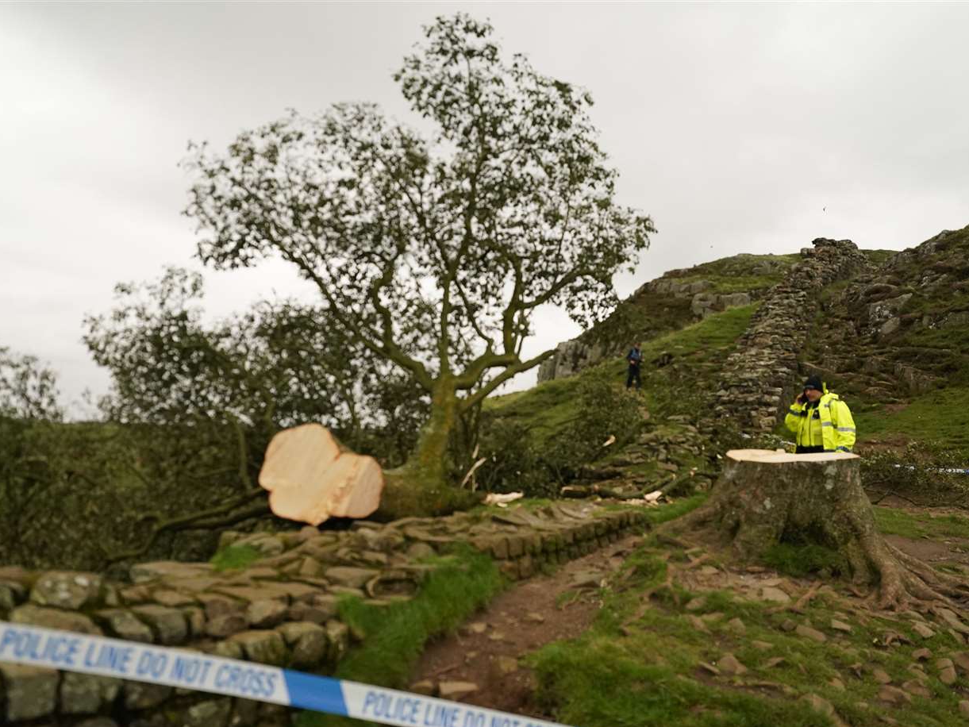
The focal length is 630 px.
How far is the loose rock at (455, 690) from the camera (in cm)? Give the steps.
Opposite edges: (437, 689), (478, 689)
Actual size: about 33.8 cm
Size in the image = 478 - 437 = 41 px
Distance = focal length * actual size / size in the image = 630 * 33.8 / 41 = 519.4 cm
